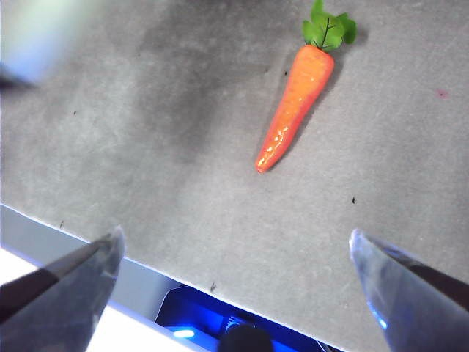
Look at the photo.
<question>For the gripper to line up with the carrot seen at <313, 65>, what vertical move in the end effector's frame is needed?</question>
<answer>Up 54 mm</answer>
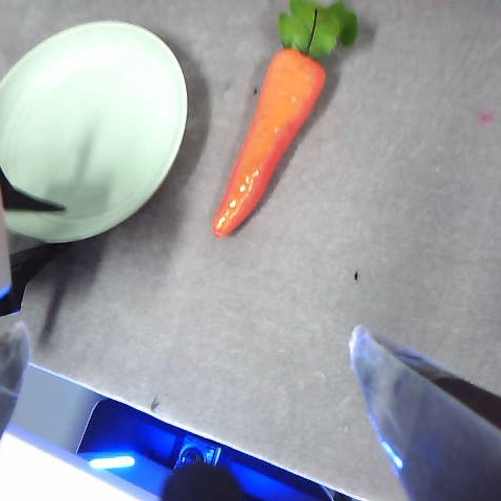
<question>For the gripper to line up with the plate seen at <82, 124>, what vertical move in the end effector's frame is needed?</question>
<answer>Up 24 mm</answer>
